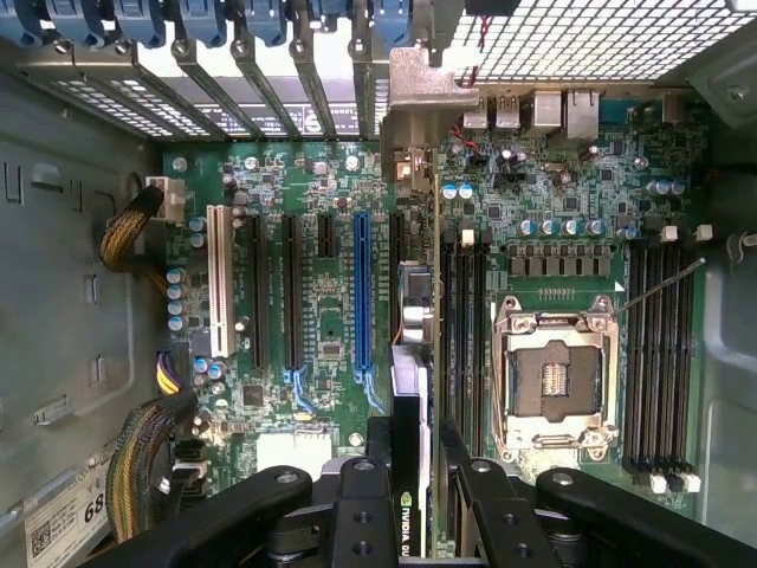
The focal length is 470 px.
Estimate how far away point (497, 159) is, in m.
0.27
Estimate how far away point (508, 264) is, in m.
0.27
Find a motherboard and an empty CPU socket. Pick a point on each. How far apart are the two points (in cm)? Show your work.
Motherboard: pixel (295, 178), depth ≈ 26.9 cm
Empty CPU socket: pixel (557, 378), depth ≈ 27.9 cm
Difference in the image plane ≈ 19.5 cm
Depth difference = 27.9 - 26.9 = 1.0 cm
Distance = √(difference in the image plane² + depth difference²) = √(19.5² + 1.0²) = 19.5 cm
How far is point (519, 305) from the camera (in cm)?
27.5
